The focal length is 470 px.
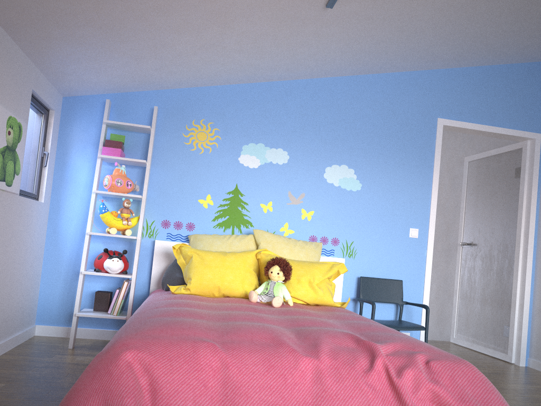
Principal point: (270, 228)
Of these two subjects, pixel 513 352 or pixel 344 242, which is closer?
pixel 344 242

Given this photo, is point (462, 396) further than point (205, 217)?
No

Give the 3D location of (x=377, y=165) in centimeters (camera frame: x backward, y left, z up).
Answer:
(-405, -93, 55)

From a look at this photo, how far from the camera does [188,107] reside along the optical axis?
12.5 ft

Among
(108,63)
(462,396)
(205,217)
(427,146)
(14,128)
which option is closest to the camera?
(462,396)

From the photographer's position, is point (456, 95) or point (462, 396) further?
point (456, 95)

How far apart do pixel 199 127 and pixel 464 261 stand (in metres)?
3.20

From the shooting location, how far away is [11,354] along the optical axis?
9.65ft

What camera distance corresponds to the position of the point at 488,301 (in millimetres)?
4667

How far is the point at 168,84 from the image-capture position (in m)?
3.68

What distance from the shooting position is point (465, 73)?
13.8ft

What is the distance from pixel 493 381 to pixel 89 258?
10.6ft

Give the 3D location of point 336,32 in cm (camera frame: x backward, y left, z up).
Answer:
(-310, -44, 130)

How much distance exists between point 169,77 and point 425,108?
2215 mm

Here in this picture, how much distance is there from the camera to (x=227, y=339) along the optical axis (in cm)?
186

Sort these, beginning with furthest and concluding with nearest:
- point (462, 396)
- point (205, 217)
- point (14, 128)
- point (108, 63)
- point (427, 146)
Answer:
1. point (427, 146)
2. point (205, 217)
3. point (108, 63)
4. point (14, 128)
5. point (462, 396)

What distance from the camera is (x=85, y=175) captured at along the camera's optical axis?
12.0 feet

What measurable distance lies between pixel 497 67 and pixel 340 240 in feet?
7.14

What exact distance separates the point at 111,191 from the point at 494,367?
348 centimetres

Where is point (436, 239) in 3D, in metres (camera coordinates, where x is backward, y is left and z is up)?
(-6.04, -2.15, -0.14)

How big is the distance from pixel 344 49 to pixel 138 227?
2072mm

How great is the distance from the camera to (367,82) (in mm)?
4059

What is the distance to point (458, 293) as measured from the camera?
16.8 feet
